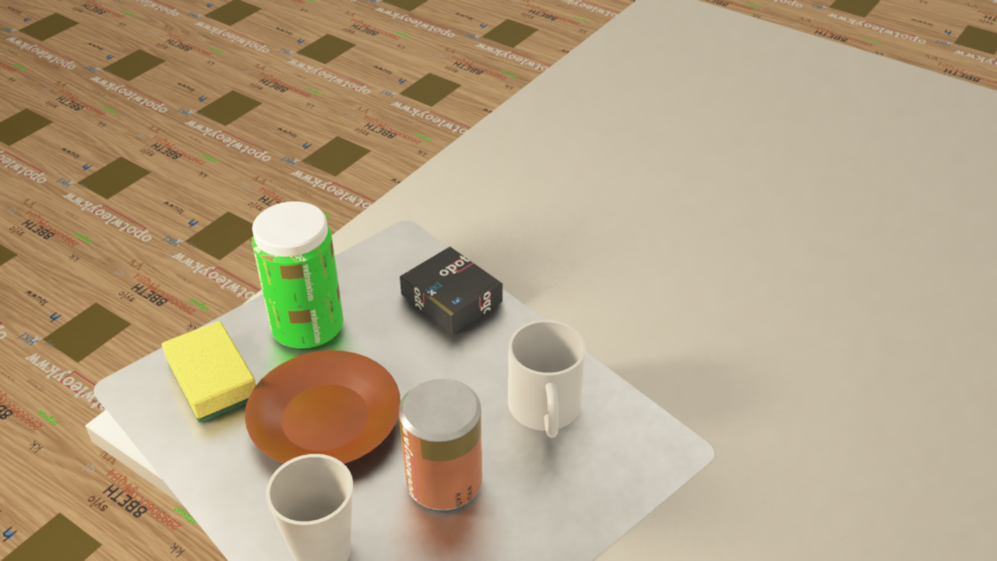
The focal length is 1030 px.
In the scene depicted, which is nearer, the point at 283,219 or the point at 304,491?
the point at 304,491

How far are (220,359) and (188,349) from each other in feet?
0.129

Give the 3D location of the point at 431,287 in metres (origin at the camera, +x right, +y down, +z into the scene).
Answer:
(-0.075, 0.008, 1.162)

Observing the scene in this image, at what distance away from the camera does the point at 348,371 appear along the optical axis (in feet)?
3.584

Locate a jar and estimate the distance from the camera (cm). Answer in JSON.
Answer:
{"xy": [297, 274], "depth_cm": 105.5}

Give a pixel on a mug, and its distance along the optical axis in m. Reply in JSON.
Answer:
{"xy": [542, 389], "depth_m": 1.007}

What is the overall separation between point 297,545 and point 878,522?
0.534 meters

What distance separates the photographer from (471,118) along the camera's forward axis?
2.832 m

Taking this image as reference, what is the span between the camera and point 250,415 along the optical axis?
3.403ft

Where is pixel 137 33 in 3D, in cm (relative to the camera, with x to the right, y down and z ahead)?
(-111.2, -76.2, 318.2)

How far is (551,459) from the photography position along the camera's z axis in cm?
102.1

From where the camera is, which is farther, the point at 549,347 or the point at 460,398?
the point at 549,347

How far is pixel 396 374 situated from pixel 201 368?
20.2 centimetres

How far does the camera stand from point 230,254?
2.408 metres

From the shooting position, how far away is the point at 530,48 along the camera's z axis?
10.207 ft

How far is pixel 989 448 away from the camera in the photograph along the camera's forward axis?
1031 mm

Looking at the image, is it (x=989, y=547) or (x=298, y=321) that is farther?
(x=298, y=321)

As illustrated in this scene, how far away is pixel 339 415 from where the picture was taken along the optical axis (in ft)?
3.469

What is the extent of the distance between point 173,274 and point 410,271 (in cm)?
133.7
